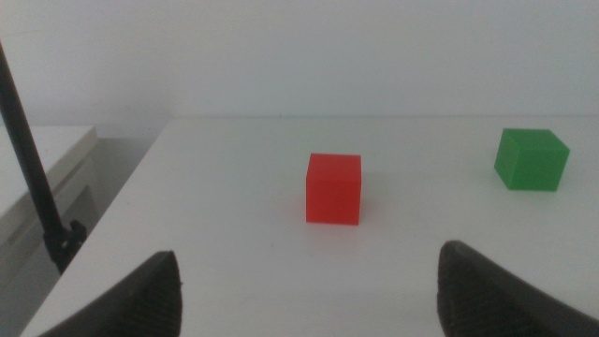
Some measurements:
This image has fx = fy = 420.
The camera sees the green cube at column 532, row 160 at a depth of 45.3 centimeters.
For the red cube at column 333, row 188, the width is 5.1 centimeters.
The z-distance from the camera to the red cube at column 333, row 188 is 40.2 centimeters.
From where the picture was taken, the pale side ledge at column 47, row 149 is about 57.7 centimeters away.
